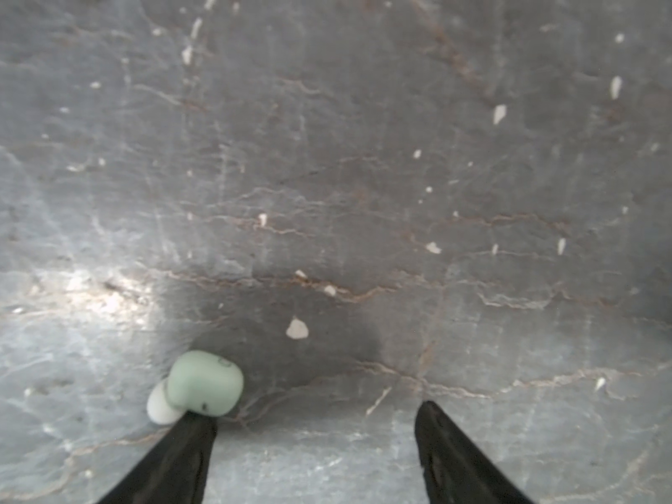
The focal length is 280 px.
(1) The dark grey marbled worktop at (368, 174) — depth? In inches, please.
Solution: Close to 3.6 inches.
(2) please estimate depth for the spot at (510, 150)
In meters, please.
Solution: About 0.105 meters.
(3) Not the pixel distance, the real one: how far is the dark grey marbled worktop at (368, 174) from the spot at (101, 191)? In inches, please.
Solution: Around 3.0 inches.
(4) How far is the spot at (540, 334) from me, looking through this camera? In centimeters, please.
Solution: I'd estimate 13.0 centimeters.
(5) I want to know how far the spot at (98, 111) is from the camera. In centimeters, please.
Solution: Around 6.8 centimeters.
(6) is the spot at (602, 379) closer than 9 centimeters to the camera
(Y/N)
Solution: N
